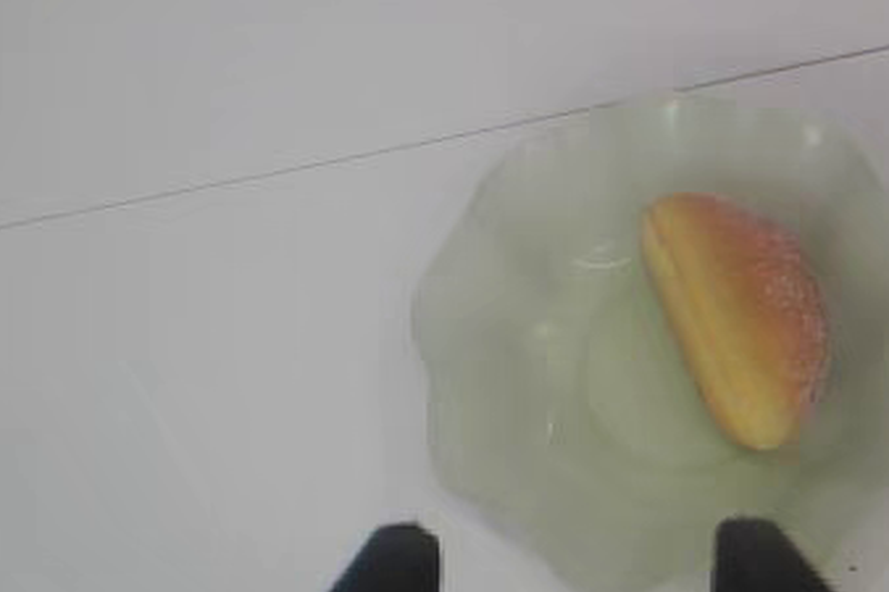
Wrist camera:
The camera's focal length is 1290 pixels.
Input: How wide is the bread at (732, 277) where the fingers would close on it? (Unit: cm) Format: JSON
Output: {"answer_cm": 6.2}
